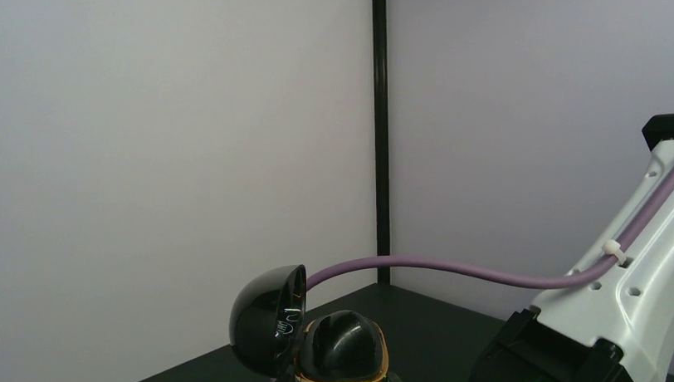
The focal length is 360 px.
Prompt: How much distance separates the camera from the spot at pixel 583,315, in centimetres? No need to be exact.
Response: 20

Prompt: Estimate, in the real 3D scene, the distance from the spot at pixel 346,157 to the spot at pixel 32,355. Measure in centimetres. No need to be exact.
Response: 75

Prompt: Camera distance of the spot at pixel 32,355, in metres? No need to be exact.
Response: 0.55

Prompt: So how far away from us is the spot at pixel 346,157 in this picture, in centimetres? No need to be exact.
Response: 99

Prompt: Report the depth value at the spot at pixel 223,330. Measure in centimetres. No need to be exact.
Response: 78

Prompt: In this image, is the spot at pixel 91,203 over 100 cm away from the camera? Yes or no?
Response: No.

